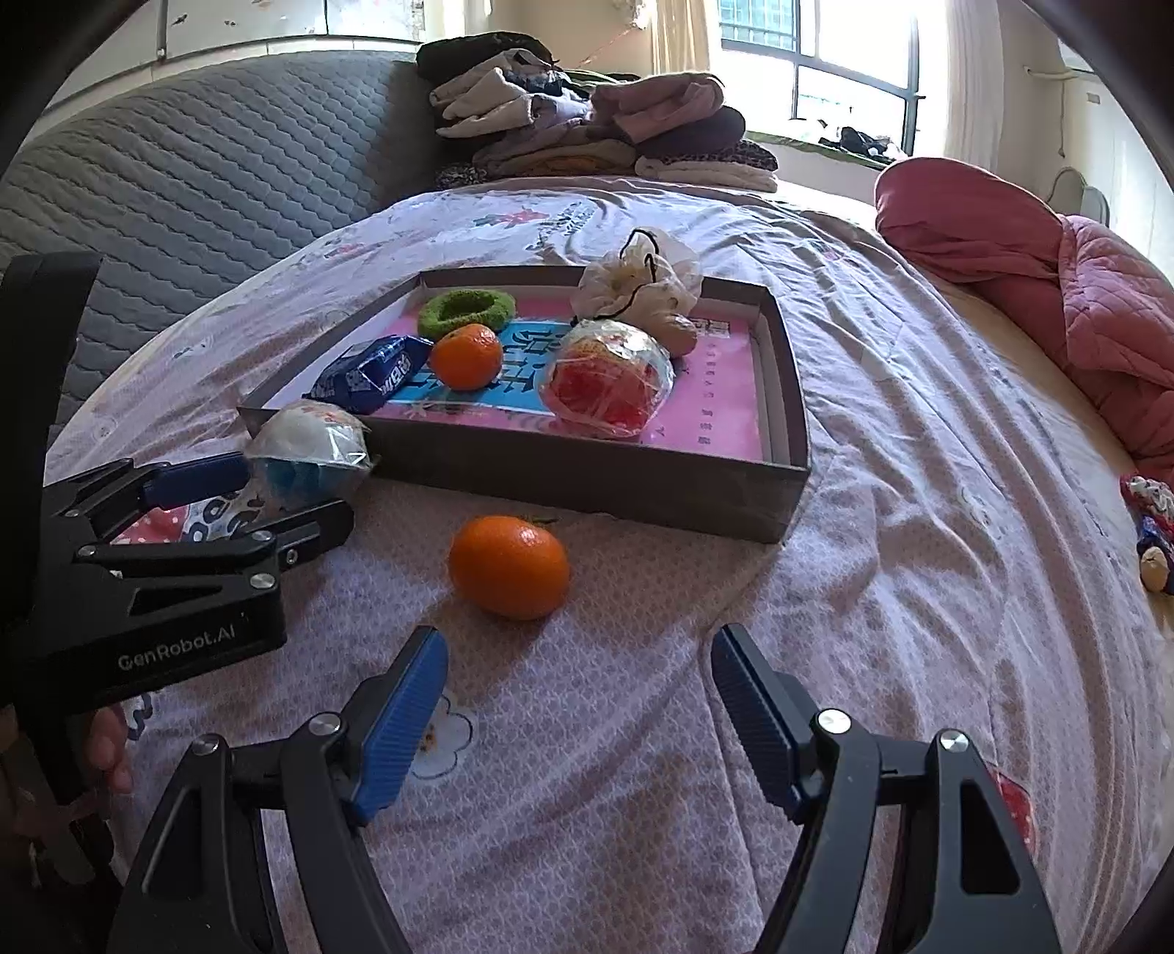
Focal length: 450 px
so where's the small toy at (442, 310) relative to the camera? x, y, z please, in inches, axes x forward, y right, z down.
=> [12.3, -4.3, -6.2]
